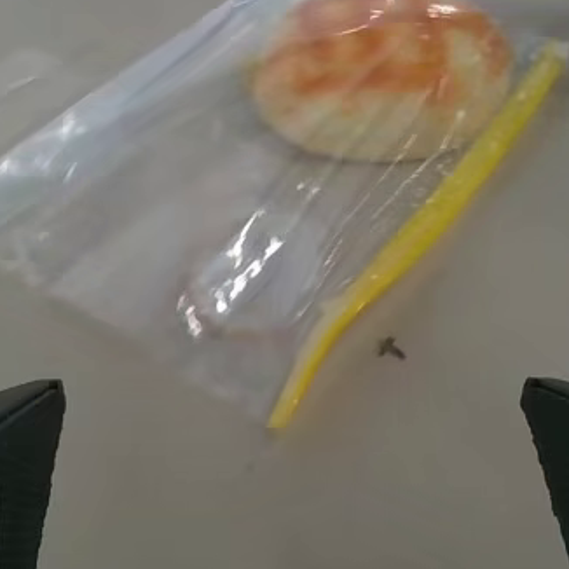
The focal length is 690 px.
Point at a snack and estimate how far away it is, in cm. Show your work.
Position in the image: (383, 72)
Endpoints: (252, 73), (510, 73)
Span in the image = 510 - 252 = 258 px
True span ~ 9.6 cm
Depth = focal length * true span / span in the image = 690 * 9.6 / 258 = 25.7 cm
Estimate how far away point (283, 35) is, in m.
0.268
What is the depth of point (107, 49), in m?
0.292
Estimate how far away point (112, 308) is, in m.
0.195
